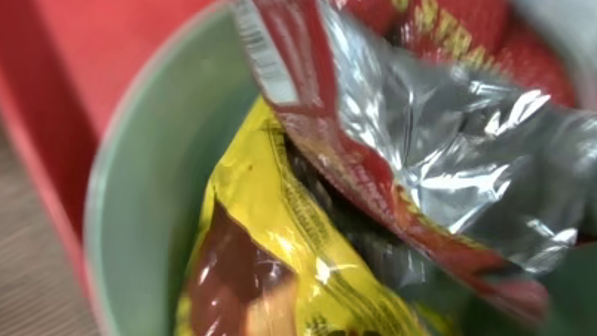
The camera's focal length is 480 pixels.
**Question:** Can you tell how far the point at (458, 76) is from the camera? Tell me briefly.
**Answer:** Somewhere near 80 mm.

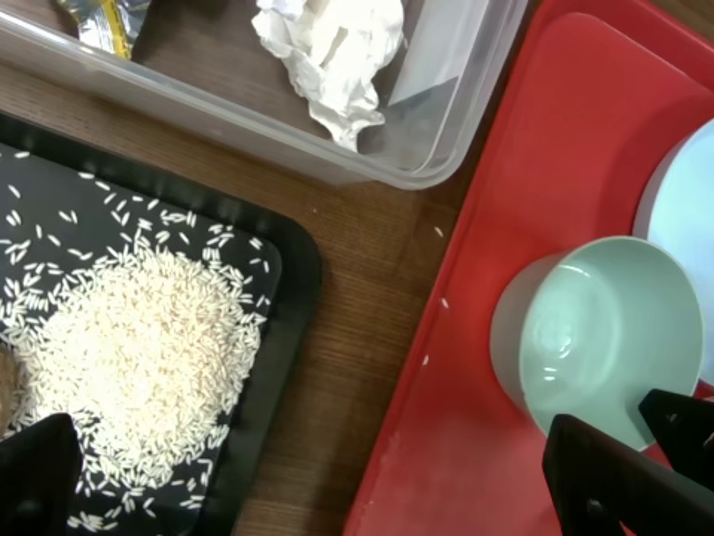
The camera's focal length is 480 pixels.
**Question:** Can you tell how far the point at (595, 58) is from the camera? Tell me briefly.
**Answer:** Somewhere near 306 mm.

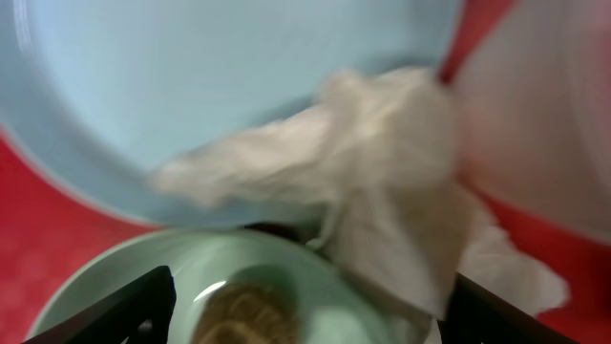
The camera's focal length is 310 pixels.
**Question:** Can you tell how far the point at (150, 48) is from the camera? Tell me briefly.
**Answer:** Somewhere near 127 mm.

